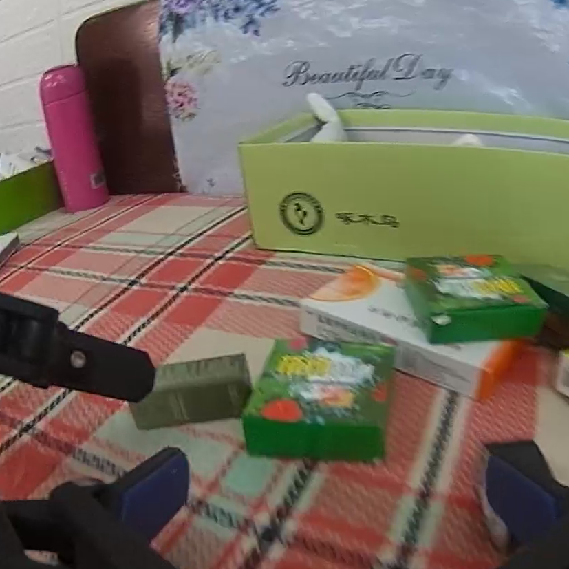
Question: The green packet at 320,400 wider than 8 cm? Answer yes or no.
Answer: no

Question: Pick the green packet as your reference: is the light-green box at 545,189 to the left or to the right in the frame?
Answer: right

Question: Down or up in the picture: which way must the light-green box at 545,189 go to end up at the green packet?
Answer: down

